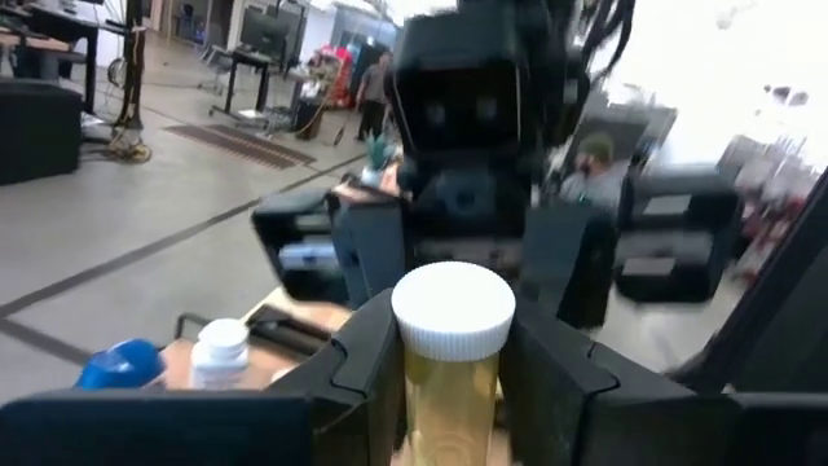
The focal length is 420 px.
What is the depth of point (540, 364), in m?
0.073
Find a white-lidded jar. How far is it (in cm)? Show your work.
Position in the image: (220, 350)
Opposite edges: (192, 354), (247, 354)
Size in pixels = 247 − 192 = 55 px
Physical size ≈ 5.0 cm
Depth = focal length × physical size / size in pixels = 420 × 5.0 / 55 = 38.2 cm
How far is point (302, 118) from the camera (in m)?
5.554
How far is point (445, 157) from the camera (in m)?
0.180
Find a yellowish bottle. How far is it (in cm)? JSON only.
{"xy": [453, 298], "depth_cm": 9.0}
